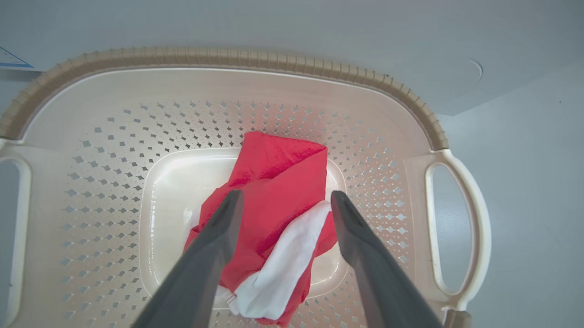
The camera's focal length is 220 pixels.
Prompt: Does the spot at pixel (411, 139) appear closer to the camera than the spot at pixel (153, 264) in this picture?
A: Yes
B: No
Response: A

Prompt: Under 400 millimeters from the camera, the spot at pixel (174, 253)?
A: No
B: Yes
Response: B

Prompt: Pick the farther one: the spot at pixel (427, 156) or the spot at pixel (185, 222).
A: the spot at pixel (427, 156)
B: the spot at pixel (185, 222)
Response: B

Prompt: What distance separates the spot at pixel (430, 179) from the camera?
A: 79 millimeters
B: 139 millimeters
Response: B

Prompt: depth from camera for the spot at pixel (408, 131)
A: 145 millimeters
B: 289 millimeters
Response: A

